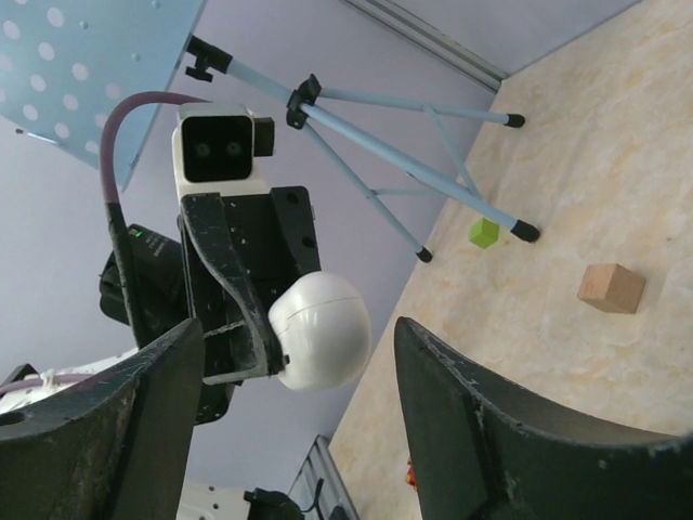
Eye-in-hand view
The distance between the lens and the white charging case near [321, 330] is 151 millimetres.
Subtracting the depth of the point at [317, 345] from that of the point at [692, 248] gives 203 millimetres.
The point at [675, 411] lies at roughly 311 millimetres from the camera.
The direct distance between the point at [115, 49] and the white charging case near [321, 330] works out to 531 millimetres.
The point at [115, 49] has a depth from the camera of 526 millimetres.
